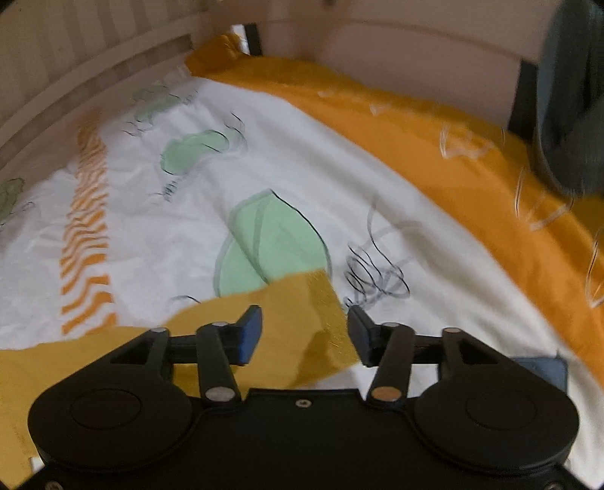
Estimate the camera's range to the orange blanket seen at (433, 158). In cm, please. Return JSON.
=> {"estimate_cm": 23.0}
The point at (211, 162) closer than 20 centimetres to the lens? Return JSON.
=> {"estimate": false}
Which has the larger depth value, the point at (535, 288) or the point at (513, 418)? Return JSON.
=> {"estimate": "point at (535, 288)"}
